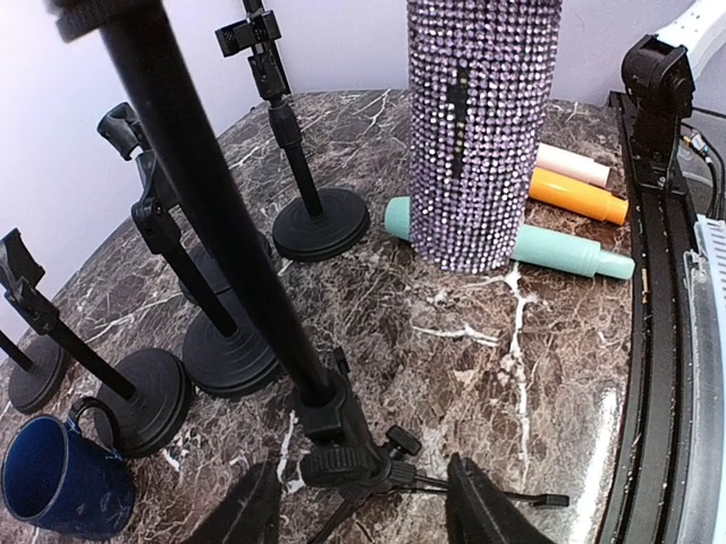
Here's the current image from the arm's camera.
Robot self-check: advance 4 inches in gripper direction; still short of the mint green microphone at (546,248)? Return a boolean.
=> True
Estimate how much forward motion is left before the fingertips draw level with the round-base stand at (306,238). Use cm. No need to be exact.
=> 31 centimeters
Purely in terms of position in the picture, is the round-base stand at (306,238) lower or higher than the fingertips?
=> Higher
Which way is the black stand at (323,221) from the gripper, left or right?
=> Left
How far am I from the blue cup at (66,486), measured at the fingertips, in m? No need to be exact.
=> 0.23 meters
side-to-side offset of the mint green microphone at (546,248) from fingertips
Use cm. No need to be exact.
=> 16 centimeters to the right
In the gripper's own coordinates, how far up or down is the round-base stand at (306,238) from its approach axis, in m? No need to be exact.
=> 0.04 meters down
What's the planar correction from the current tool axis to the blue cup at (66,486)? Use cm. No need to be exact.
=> 19 centimeters to the left and 12 centimeters down
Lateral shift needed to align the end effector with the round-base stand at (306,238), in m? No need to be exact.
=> 0.05 meters to the left
